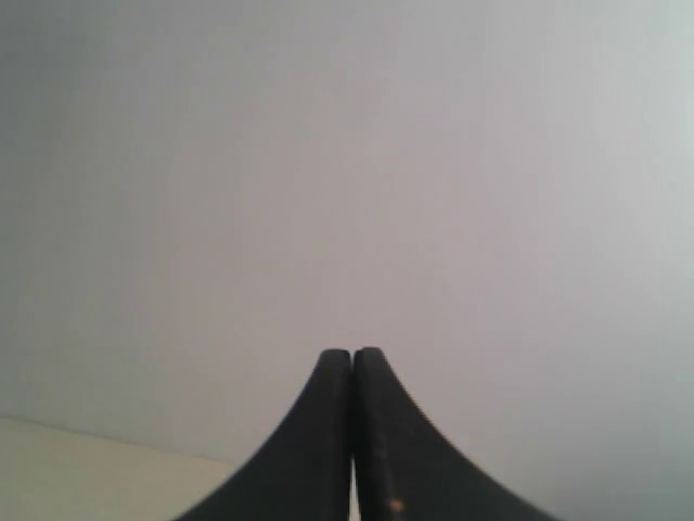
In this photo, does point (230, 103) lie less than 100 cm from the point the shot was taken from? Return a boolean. True
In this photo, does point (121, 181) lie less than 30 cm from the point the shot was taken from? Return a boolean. False
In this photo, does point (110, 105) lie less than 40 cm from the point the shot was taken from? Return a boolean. False
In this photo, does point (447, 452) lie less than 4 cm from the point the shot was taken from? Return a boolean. False
